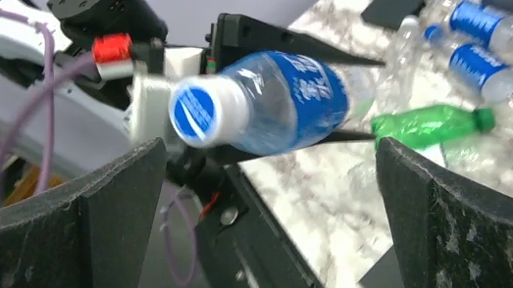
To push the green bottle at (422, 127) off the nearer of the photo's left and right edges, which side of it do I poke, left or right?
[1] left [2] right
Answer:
1
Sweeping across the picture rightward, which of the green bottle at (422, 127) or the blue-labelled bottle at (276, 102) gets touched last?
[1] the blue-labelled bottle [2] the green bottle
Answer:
2
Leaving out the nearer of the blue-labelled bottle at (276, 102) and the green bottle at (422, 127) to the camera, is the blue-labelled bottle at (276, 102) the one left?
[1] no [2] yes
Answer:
1
